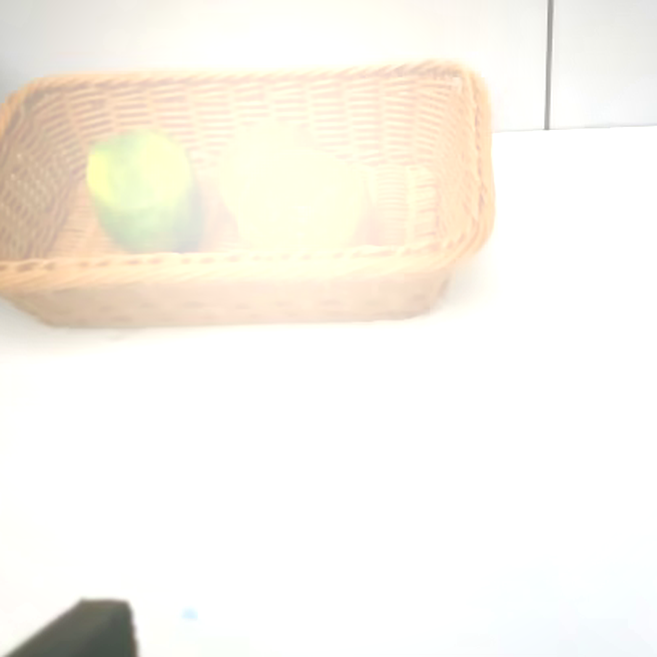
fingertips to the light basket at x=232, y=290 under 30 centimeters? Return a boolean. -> false
